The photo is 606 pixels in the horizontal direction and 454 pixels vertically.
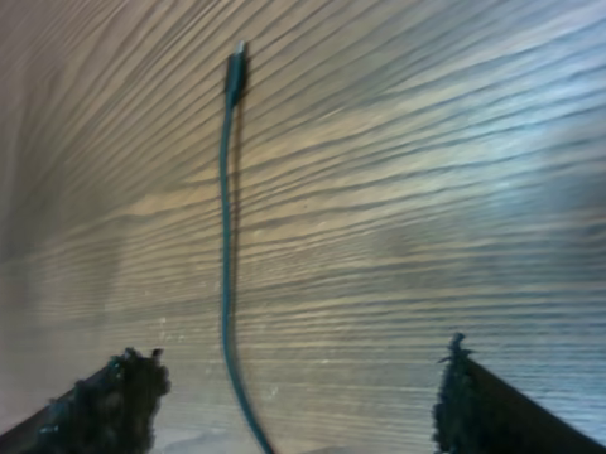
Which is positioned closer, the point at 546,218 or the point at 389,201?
the point at 546,218

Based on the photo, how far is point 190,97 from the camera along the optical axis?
0.784 ft

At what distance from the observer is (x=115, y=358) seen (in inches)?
12.57

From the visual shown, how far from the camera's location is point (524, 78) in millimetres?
146

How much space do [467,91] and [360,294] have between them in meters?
0.100

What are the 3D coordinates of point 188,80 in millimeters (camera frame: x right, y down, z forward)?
(-66, -86, 238)

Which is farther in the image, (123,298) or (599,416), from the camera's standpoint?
(123,298)

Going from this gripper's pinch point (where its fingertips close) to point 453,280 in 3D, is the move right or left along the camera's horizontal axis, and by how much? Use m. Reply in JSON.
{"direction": "right", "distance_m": 0.063}

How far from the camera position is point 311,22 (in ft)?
0.621

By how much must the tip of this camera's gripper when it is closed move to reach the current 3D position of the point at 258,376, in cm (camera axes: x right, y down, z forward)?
(-2.6, 5.3, 14.6)

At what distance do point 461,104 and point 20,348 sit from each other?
1.579 feet

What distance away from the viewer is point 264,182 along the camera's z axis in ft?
0.714

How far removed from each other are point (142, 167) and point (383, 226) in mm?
173

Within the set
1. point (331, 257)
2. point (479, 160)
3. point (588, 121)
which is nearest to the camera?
point (588, 121)

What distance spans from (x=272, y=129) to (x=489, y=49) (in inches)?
4.13

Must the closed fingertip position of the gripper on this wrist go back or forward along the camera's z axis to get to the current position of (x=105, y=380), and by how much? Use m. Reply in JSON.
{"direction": "back", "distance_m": 0.019}

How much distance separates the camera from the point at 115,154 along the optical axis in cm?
28.6

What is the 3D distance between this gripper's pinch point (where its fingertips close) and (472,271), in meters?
0.100

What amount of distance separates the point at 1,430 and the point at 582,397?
61.0cm

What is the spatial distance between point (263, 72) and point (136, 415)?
0.172 m

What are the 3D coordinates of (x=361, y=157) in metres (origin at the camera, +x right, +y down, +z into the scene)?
(0.027, -0.032, 0.185)

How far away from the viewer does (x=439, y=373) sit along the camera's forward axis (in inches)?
7.07

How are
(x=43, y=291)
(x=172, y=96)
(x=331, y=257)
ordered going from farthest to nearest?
(x=43, y=291) > (x=172, y=96) > (x=331, y=257)

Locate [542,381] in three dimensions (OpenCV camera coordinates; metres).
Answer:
(0.093, 0.060, 0.157)

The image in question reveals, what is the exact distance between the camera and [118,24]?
26.6 cm

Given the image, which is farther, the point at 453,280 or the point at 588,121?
the point at 453,280

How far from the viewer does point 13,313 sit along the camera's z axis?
0.424 meters
